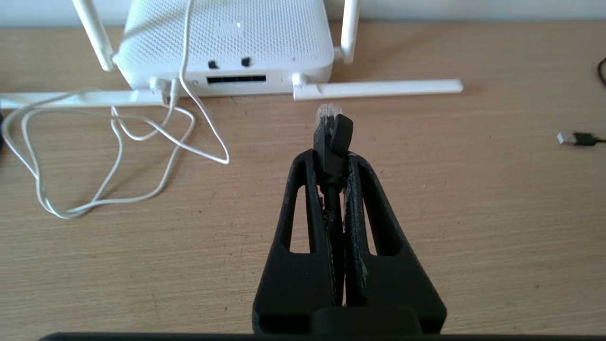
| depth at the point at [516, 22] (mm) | 381 |
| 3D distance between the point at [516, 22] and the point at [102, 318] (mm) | 525 |
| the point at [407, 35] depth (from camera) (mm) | 358 |
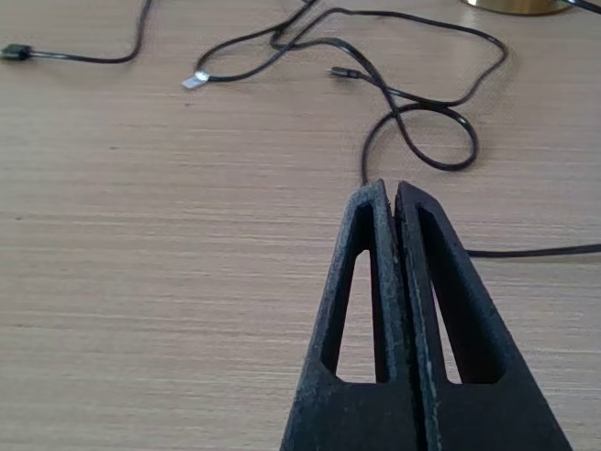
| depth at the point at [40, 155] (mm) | 369 |
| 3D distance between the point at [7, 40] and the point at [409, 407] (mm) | 477 |
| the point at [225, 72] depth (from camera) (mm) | 420 |
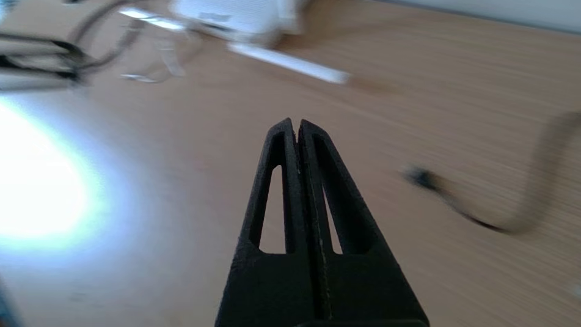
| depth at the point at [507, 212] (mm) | 316 |
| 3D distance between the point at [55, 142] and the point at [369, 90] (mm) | 495 |
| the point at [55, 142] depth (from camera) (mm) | 600 |
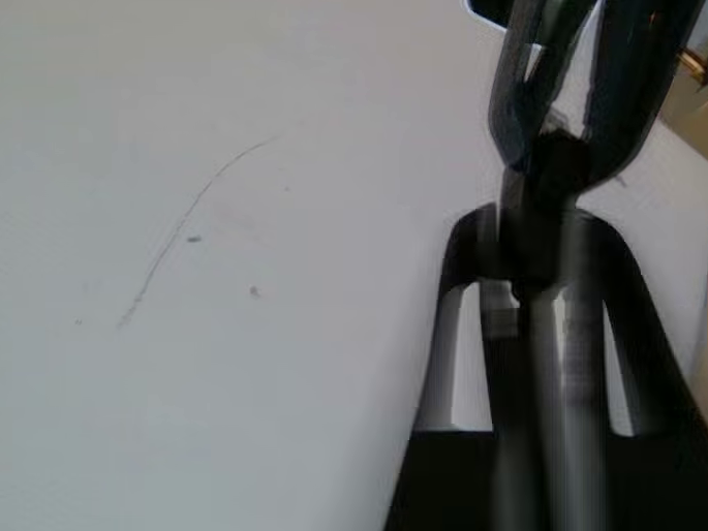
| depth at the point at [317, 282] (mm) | 439 |
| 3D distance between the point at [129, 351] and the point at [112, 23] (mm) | 216 |
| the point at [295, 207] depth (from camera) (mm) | 455 |
